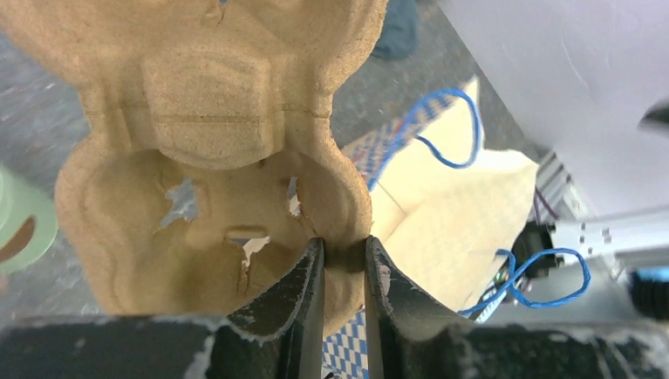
Looking through the camera, the rough moulded-pulp carrier at (218, 143) is about 117 millimeters away.
Comparing the surface at (17, 22) with the surface at (421, 17), the nearer to the camera is the surface at (17, 22).
The surface at (545, 80) sits 733 millimeters from the camera.
The surface at (421, 17) lies at a distance from the rough moulded-pulp carrier at (218, 143) of about 741 millimeters.
Along the optical axis, the surface at (660, 237) is offset behind the surface at (296, 72) by 342 millimeters.
